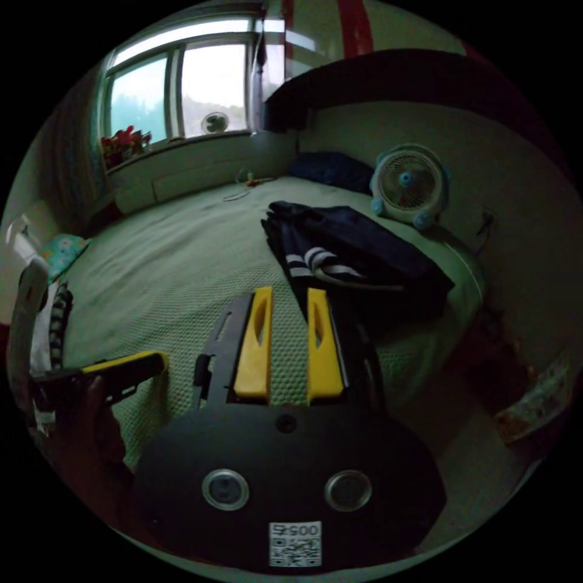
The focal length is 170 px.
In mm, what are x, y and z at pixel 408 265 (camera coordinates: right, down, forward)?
(213, -57, 270)

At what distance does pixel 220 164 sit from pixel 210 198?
0.688m

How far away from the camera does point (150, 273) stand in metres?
0.350

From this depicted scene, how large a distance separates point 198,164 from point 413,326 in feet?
5.986

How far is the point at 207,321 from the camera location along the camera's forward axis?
0.829 ft

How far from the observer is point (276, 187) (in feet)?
3.078

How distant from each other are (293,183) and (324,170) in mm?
252

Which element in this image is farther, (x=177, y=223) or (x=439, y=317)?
(x=177, y=223)

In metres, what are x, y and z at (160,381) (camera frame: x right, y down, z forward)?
(-0.190, 0.123, 0.181)

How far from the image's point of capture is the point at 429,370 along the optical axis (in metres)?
0.225

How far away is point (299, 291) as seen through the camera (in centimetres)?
26.7

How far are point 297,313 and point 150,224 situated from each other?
3.139 ft

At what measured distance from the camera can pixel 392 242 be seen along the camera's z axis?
0.330 m

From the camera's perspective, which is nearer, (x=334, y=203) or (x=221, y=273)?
(x=221, y=273)

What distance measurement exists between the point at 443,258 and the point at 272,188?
0.976 m

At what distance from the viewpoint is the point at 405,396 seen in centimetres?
20.3

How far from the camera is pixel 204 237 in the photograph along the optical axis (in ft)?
1.509

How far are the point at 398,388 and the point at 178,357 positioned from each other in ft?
1.090

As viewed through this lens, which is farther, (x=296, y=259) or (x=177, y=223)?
(x=177, y=223)

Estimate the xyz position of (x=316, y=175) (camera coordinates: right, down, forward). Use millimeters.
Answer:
(175, -897, 1080)

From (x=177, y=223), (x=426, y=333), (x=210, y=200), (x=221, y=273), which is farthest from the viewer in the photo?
(x=210, y=200)

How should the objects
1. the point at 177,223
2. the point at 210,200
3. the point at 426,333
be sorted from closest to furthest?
the point at 426,333 < the point at 177,223 < the point at 210,200

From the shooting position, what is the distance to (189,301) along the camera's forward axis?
0.282 m
